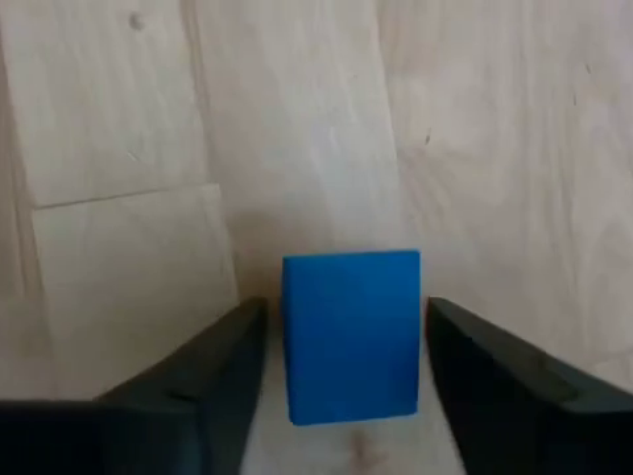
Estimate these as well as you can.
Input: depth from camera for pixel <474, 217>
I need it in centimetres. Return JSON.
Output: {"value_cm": 11.9}
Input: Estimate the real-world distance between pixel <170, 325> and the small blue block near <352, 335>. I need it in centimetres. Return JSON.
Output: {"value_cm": 4.9}
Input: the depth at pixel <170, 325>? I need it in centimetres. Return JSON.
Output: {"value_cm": 10.9}
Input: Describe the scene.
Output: The view looks down at a pale surface with visible seams and grain. A blue, roughly square object sits near the lower middle, between two dark, blurry gripper fingers. Nothing else is resting on the surface.
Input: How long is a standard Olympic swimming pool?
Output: A standard Olympic swimming pool is 50 metres long.
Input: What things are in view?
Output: A blue block, two dark gripper fingers and a light wood-look surface are in view.
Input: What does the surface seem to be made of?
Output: It seems to be made of light wood, or something with a wood-like finish.
